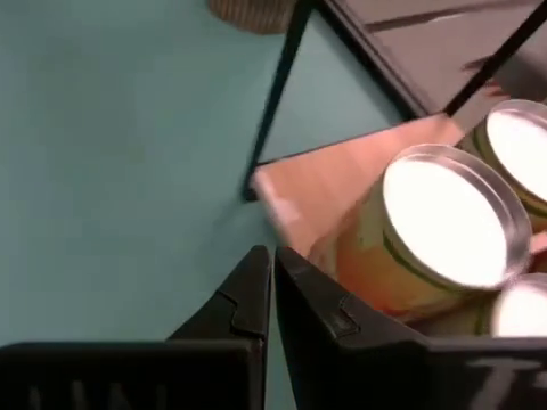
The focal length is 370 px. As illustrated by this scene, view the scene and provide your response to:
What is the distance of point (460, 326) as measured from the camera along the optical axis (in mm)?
162

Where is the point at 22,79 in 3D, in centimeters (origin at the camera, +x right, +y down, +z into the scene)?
(-22.1, -11.1, 30.7)

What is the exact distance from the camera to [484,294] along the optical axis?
6.08 inches

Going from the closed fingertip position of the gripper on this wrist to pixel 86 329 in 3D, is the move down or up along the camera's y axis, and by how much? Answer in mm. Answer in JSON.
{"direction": "down", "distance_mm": 62}

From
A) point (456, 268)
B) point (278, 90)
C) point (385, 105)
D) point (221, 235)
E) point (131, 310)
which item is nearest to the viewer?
point (456, 268)

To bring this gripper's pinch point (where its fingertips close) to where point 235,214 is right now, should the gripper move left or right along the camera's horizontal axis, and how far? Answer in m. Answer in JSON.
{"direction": "left", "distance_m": 0.033}

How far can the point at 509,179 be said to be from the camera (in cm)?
18.5

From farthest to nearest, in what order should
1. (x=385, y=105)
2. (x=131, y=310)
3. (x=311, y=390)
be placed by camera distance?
(x=385, y=105) → (x=131, y=310) → (x=311, y=390)

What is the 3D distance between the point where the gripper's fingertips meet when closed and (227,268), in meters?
0.170

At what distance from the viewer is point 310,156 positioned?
286 mm

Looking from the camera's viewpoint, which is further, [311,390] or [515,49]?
[515,49]

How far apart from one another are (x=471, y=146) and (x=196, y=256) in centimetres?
18.8

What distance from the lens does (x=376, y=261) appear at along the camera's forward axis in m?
0.165

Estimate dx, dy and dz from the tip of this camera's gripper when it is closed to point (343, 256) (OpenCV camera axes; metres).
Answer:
(0.032, 0.007, 0.076)

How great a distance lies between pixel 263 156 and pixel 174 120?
86 mm

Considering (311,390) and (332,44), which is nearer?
(311,390)

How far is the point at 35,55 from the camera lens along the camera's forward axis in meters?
0.323

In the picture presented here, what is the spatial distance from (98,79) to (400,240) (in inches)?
11.98

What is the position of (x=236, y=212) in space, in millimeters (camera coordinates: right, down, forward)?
(-30, 6, 298)

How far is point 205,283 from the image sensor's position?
0.864 ft

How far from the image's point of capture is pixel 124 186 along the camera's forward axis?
28.3cm

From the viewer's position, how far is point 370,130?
0.380 m

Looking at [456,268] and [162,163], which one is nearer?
[456,268]

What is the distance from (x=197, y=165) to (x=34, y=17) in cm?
23.2

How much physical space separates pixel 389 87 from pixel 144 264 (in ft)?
1.016

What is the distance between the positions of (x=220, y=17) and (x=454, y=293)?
370 mm

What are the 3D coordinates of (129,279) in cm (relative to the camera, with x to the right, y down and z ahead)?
(-10.0, 5.2, 25.1)
